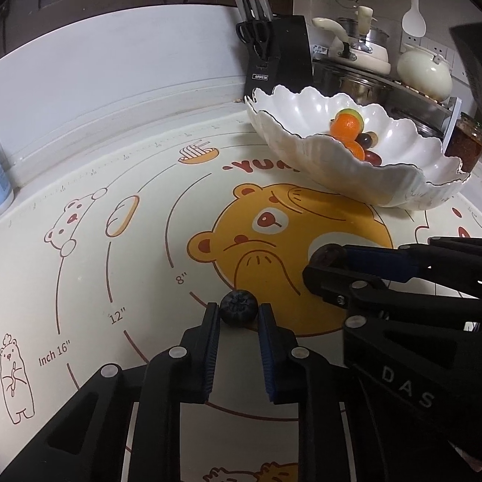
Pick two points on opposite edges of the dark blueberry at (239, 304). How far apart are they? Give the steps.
Actual size ~ 2.2 cm
Opposite edges: (237, 327), (241, 289)
Apparent size = sqrt((241 - 237)**2 + (327 - 289)**2) = 38 px
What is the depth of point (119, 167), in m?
0.250
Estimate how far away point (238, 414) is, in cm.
9.5
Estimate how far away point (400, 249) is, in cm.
10.7
